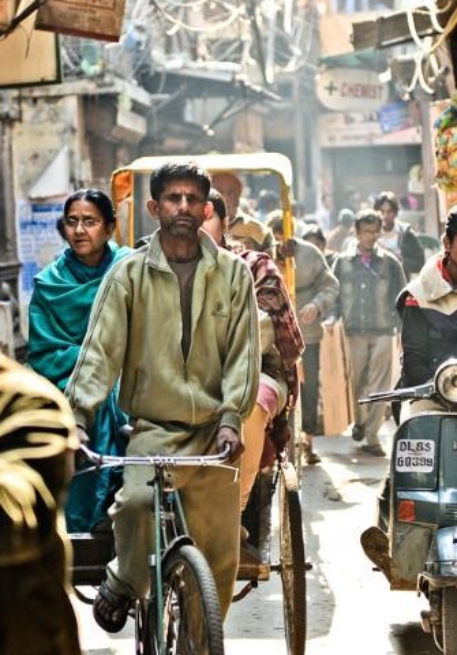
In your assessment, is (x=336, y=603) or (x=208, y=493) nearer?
(x=208, y=493)

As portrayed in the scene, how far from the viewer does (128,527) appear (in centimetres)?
507

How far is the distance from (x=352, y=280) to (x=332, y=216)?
26.5 meters

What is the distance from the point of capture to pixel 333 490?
1036 cm

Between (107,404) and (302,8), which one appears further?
(302,8)

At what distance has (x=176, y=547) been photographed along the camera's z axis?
15.3 ft

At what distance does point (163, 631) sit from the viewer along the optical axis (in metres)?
4.63

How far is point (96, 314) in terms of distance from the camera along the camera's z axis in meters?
5.20

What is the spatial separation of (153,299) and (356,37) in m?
10.5

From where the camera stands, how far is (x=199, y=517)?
525 centimetres

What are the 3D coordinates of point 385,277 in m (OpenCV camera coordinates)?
(1.43, -0.45, 12.69)

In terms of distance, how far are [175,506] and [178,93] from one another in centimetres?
2283

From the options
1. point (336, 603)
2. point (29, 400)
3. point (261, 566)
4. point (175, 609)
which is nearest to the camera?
point (29, 400)

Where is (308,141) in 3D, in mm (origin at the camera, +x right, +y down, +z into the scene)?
(2267, -5241, 39082)

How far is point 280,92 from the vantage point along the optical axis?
127 feet

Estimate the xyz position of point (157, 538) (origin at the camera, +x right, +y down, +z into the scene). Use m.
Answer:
(-0.24, 0.71, 4.75)

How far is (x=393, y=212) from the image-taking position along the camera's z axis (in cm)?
1609

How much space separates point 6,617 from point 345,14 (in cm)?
3630

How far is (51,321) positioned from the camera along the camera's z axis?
20.5ft

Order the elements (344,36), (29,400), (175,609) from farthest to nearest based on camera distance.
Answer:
1. (344,36)
2. (175,609)
3. (29,400)

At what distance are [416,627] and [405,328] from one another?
1503 mm

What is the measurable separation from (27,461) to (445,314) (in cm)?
454

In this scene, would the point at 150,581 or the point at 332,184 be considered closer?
the point at 150,581
